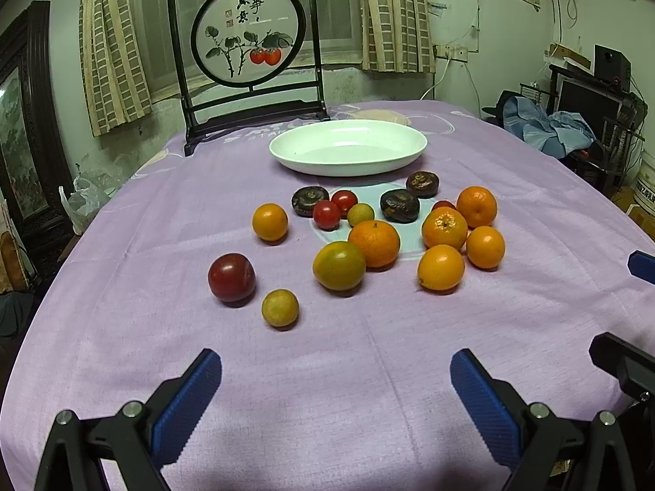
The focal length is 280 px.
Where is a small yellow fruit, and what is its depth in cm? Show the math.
Pixel: (279, 308)
Edge pixels: (261, 308), (299, 308)
Apparent span = 299 - 261 = 38 px
True span ≈ 2.6 cm
Distance = focal length × true span / apparent span = 280 × 2.6 / 38 = 19.2 cm
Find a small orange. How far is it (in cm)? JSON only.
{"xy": [485, 242], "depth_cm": 21.1}
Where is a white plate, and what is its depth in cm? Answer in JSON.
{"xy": [338, 147], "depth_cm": 45.5}
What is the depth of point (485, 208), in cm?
24.9
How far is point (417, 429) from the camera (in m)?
0.127
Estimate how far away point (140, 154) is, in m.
1.067
